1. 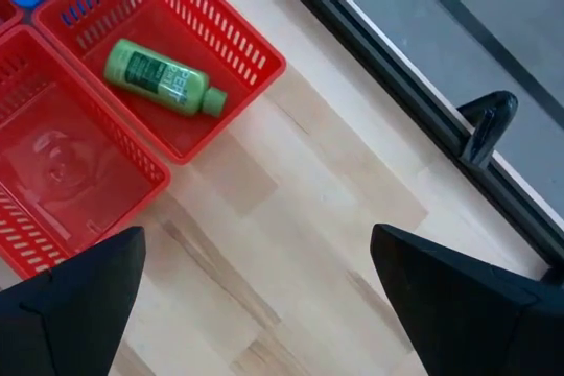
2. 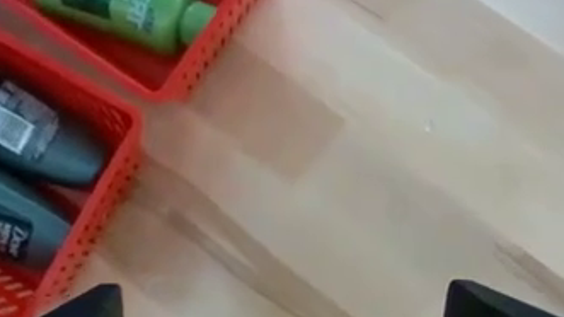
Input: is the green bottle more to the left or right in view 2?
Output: left
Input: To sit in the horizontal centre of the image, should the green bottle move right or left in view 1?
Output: right
